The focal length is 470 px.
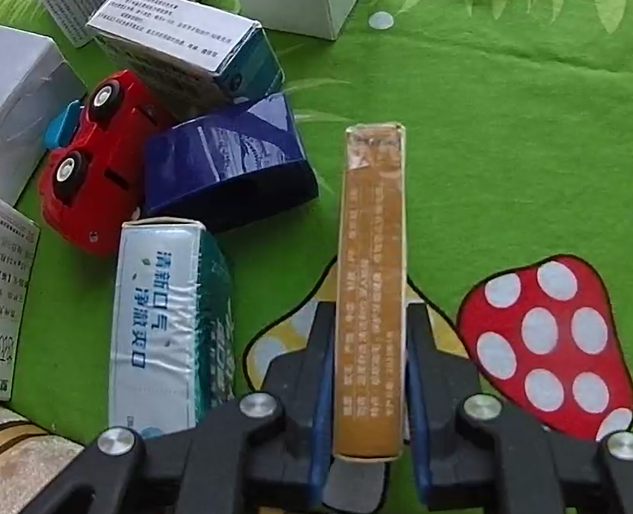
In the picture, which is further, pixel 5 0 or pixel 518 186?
pixel 5 0

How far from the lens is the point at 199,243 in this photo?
0.376 feet

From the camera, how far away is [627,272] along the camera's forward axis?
123mm

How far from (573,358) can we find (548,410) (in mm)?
17

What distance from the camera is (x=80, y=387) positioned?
0.459 ft

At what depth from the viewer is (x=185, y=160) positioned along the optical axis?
130 millimetres

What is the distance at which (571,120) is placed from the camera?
0.142m

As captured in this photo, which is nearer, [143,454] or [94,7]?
[143,454]

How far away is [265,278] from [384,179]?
54 millimetres

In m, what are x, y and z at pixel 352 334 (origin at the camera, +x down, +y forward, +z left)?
(0.016, 0.098, -0.007)

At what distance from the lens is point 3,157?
0.489ft

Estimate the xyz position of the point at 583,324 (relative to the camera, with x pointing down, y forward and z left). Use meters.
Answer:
(0.022, 0.122, -0.077)

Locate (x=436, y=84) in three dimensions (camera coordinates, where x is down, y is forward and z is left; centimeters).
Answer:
(-6.1, 15.4, -4.2)

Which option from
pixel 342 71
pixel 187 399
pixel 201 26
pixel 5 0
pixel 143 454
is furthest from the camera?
pixel 5 0

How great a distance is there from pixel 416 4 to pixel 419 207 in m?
0.090

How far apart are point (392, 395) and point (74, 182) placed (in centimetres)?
10.2

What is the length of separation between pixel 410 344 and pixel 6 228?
0.454 feet

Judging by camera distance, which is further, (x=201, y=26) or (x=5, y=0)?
(x=5, y=0)

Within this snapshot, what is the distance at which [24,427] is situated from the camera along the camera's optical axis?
0.438 feet

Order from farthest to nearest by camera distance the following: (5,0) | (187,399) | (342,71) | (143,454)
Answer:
(5,0) → (342,71) → (187,399) → (143,454)

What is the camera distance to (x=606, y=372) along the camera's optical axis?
116 millimetres

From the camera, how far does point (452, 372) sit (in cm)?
9.0
